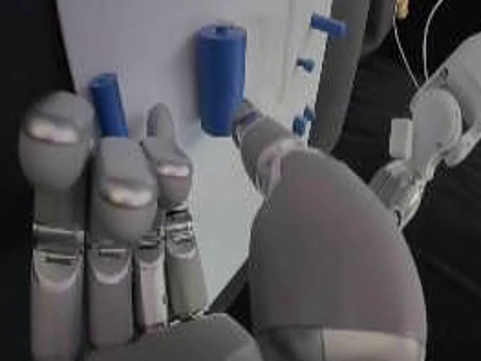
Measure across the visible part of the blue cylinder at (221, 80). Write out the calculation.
Physical span ≈ 3.0 cm
Opposite edges: (198, 80), (244, 80)
Span in pixels = 244 - 198 = 46 px
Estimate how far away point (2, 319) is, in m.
0.117
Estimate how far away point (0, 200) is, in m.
0.100
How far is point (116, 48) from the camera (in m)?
0.117
